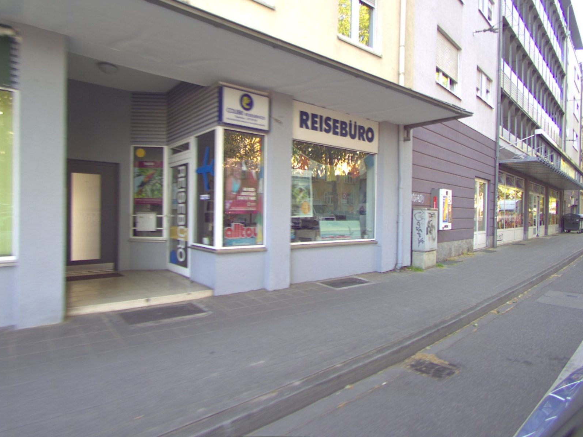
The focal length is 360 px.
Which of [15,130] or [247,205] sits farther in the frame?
[247,205]

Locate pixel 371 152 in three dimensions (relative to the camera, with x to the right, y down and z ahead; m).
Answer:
(1.72, -1.39, 7.94)

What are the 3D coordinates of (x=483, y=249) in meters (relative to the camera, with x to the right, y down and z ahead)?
(6.43, 1.00, 12.60)

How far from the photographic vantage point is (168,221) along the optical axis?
23.3 ft

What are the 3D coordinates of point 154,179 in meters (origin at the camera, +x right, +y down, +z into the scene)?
(-2.75, -0.75, 7.07)

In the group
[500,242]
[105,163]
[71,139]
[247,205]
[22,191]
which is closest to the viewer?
[22,191]

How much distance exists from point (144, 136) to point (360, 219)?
15.5ft

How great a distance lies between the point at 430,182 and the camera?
9394 millimetres

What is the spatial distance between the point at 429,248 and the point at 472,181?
14.9 feet

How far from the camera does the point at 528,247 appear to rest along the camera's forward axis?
46.1 feet

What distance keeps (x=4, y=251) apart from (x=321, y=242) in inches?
189

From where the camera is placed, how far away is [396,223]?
318 inches

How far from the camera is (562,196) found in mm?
28202

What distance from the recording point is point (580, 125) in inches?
1397

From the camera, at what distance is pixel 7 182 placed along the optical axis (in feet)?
13.4

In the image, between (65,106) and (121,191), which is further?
(121,191)

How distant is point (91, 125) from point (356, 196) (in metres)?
6.00

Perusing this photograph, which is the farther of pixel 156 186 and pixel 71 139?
pixel 156 186

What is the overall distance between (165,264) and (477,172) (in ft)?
34.0

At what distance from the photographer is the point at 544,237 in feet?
63.5

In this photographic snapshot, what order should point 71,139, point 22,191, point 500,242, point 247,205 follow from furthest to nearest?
point 500,242
point 71,139
point 247,205
point 22,191

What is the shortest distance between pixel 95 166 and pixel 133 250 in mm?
1703

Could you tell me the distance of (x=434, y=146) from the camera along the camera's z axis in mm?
9537
